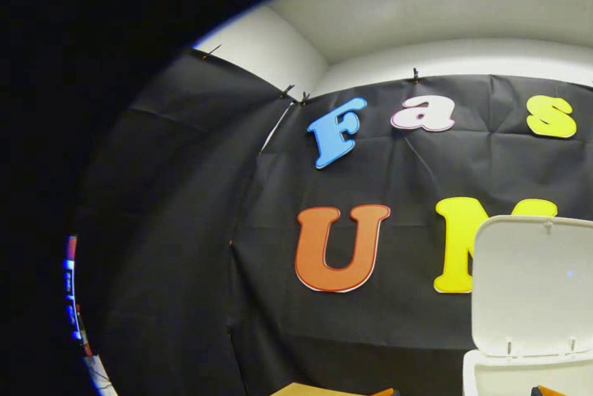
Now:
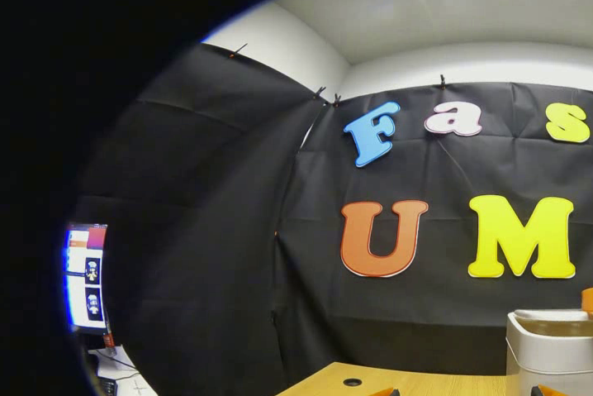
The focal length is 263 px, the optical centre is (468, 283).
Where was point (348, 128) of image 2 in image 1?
[312, 127]
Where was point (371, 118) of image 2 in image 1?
[335, 115]
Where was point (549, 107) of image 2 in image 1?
[531, 99]
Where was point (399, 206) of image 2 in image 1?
[358, 211]
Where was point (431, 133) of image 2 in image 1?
[397, 129]
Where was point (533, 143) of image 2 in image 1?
[512, 138]
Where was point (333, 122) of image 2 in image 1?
[298, 122]
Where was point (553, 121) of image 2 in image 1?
[535, 115]
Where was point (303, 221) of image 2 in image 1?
[259, 228]
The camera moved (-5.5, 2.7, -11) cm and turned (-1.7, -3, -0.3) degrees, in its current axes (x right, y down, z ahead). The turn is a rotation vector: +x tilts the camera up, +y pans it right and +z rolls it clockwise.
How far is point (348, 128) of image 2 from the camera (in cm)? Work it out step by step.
In image 1: (312, 127)
Lens distortion: too large to triangulate
Estimated depth: about 79.3 cm
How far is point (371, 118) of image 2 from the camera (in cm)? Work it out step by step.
In image 1: (335, 115)
Lens distortion: too large to triangulate
Estimated depth: about 79.6 cm
